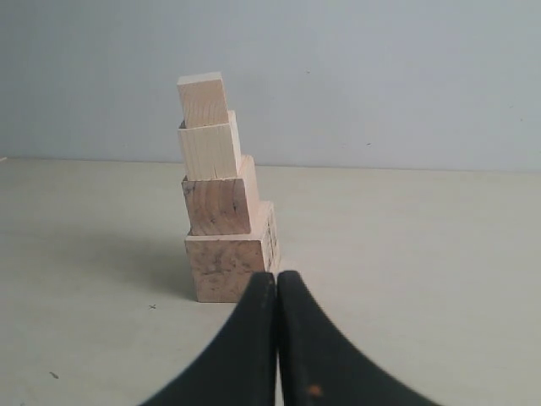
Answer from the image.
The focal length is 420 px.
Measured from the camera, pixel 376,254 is 49cm away.
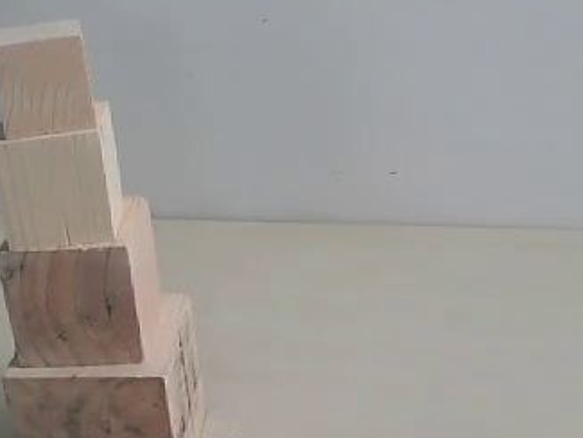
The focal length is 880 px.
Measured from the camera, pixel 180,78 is 70cm away.
